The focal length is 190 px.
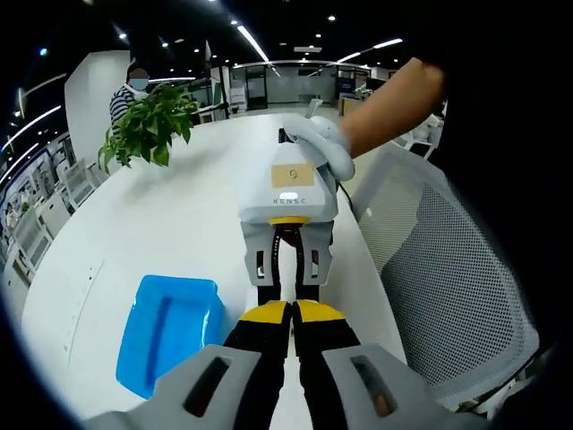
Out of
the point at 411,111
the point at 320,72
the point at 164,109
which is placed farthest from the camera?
the point at 320,72

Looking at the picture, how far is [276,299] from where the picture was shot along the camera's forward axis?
170 mm

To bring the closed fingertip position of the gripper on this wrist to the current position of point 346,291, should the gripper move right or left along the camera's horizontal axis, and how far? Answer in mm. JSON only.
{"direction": "right", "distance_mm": 75}

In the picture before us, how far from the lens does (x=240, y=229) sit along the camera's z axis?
355mm

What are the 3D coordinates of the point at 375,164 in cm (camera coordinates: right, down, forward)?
(17.6, -10.8, 35.5)

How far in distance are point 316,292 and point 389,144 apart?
0.317 meters

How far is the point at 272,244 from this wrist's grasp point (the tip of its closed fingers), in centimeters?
7.1

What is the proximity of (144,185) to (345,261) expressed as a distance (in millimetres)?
716

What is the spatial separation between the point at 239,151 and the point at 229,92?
5.807m

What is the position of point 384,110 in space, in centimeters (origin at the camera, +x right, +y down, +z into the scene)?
(11.6, -13.1, 18.7)

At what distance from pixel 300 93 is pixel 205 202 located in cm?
605.7

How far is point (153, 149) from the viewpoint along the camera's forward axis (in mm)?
463

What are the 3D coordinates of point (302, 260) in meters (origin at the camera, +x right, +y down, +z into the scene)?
(0.011, 0.041, 0.174)

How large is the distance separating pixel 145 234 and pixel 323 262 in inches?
16.02

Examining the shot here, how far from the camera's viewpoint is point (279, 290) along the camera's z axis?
0.574 ft

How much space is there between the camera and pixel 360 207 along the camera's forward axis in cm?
39.7

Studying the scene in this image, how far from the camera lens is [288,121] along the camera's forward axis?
11.7 centimetres

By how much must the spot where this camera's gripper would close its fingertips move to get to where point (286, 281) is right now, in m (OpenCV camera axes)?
(-0.009, 0.036, 0.148)

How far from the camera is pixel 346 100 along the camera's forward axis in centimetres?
460.5

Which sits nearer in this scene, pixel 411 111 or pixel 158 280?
pixel 411 111

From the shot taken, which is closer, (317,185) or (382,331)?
(317,185)

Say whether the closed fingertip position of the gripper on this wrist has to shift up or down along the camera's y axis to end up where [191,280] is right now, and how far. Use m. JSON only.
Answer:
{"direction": "down", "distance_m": 0.022}

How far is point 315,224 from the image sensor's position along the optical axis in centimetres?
17.2

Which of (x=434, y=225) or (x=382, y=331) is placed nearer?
(x=382, y=331)

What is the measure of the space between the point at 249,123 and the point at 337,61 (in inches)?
214.87

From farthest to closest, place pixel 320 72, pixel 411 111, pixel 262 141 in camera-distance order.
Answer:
pixel 320 72 → pixel 262 141 → pixel 411 111

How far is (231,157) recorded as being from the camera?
677mm
